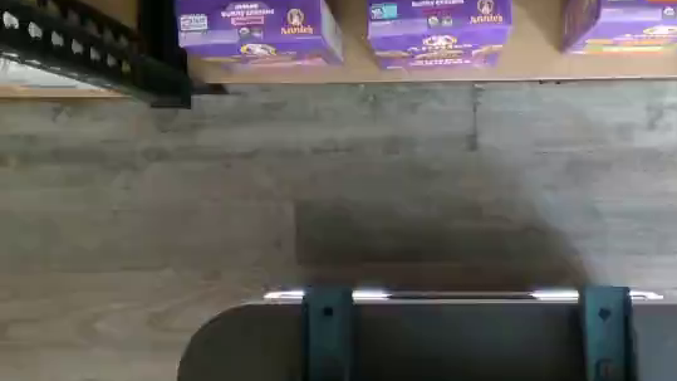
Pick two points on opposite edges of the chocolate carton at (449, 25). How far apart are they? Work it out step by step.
Physical size: about 13.6 cm
Endpoints: (368, 28), (510, 23)
Size in pixels = sqrt((510 - 368)^2 + (28 - 23)^2) = 142 px
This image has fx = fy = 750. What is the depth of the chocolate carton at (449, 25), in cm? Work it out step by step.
Depth = focal length * physical size / size in pixels = 750 * 13.6 / 142 = 71.8 cm
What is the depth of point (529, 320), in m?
0.673
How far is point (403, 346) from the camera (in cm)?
67.5
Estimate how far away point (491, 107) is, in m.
1.001
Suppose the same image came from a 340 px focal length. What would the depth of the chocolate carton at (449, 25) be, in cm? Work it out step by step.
Depth = focal length * physical size / size in pixels = 340 * 13.6 / 142 = 32.6 cm
